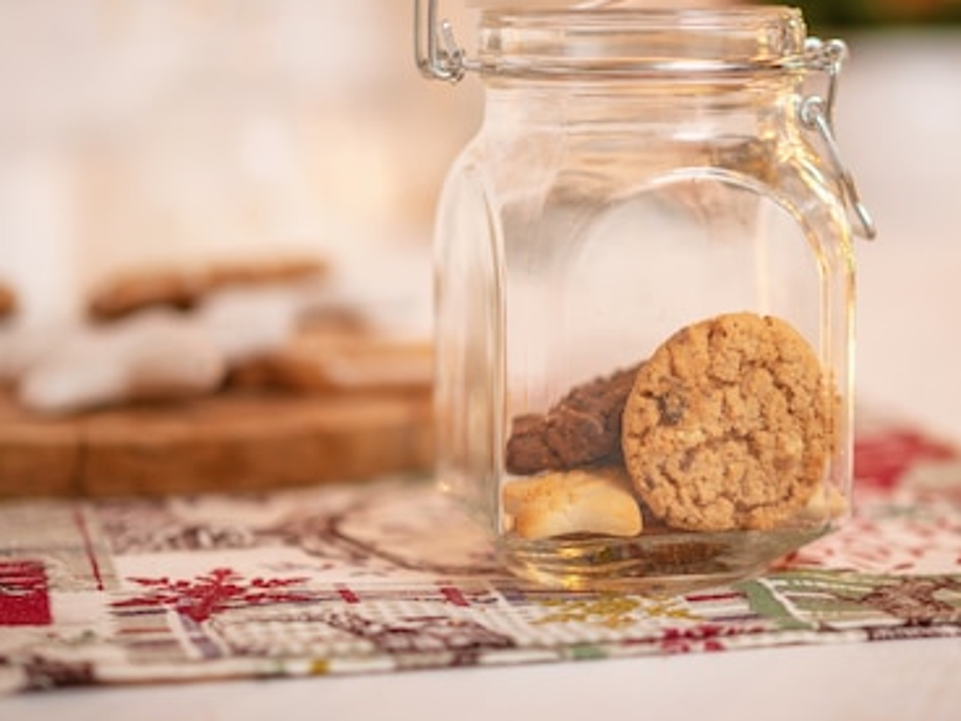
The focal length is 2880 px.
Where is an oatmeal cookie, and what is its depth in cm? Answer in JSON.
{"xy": [729, 424], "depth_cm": 77.1}
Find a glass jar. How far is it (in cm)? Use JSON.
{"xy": [641, 241], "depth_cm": 80.3}
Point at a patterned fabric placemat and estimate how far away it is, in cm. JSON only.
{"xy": [479, 615], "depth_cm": 76.2}
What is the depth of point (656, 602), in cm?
77.5
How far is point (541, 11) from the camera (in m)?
0.787
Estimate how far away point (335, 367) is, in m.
1.001
